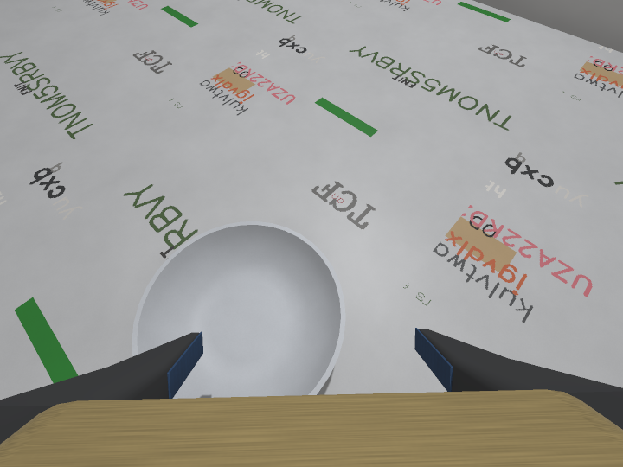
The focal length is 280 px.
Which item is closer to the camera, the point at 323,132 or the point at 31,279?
the point at 31,279

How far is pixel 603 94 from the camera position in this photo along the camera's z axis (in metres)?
0.320

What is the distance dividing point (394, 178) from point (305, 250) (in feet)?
0.402

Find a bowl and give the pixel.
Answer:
(247, 311)

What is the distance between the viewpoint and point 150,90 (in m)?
0.325

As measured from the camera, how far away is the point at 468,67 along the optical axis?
34.6cm

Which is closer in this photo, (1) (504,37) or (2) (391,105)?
(2) (391,105)

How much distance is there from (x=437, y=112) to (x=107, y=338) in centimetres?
36.7

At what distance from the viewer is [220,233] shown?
0.202 meters

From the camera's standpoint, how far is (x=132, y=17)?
40.8 cm

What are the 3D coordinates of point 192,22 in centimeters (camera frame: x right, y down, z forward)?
(-17.3, -30.6, 40.0)

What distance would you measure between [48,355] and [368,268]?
9.15 inches

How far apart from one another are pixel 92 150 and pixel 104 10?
0.304 m

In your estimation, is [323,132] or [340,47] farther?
[340,47]

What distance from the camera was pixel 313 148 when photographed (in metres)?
0.280

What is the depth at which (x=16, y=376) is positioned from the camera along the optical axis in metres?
0.181

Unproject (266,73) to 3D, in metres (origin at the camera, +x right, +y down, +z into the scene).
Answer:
(-0.056, -0.197, 0.341)

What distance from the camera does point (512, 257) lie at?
22.2 centimetres
